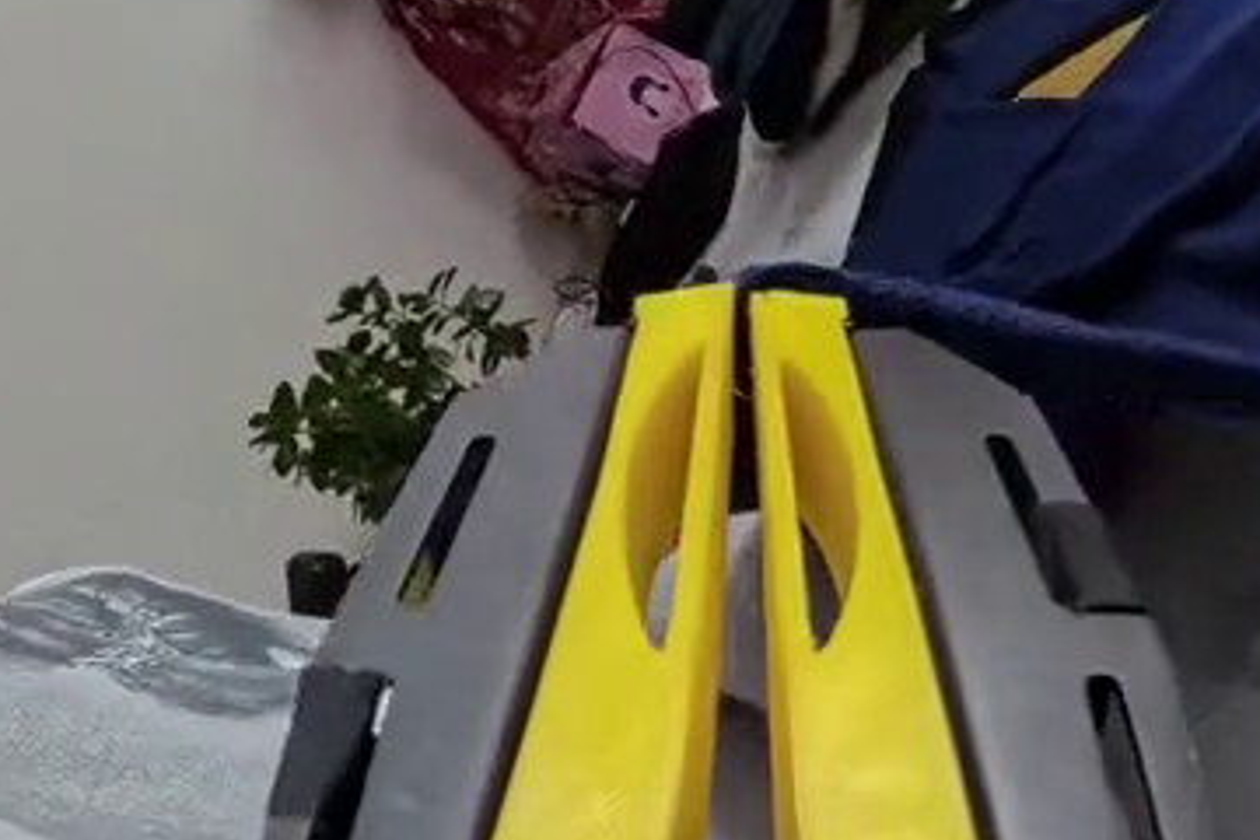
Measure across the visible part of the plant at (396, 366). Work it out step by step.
Real size ≈ 40.5 cm
Edge pixels: (295, 480), (470, 284)
Apparent size = sqrt((470 - 295)^2 + (480 - 284)^2) = 263 px
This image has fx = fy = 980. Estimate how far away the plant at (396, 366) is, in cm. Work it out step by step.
Depth = focal length * real size / apparent size = 980 * 40.5 / 263 = 150.9 cm
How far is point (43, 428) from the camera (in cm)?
163.8
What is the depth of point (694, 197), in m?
1.396
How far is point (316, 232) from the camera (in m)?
1.922
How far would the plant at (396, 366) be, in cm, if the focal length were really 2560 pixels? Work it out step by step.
Depth = focal length * real size / apparent size = 2560 * 40.5 / 263 = 394.2 cm
